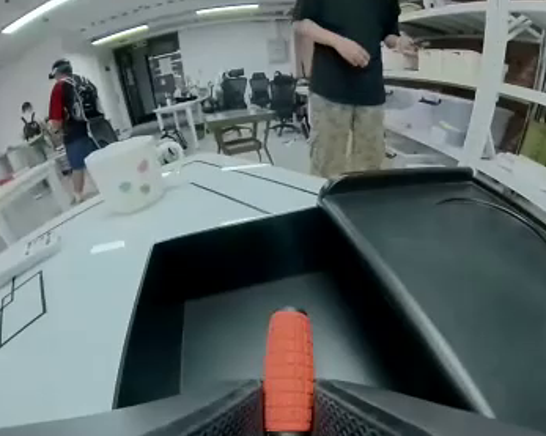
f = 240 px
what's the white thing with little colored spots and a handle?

it's a mug.

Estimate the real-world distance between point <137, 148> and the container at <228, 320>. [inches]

10.4

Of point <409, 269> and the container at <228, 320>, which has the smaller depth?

point <409, 269>

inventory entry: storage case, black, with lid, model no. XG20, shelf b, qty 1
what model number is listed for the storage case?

model no. XG20

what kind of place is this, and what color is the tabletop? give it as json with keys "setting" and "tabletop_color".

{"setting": "indoor workspace with shelves, desks and office chairs", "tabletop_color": "white"}

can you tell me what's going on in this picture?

a gripper is holding an orange and black object over an open black box on a white table, with a mug nearby and people standing in a cluttered workspace behind it.

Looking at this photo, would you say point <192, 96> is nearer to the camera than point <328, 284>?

no

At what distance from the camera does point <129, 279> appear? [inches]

9.3

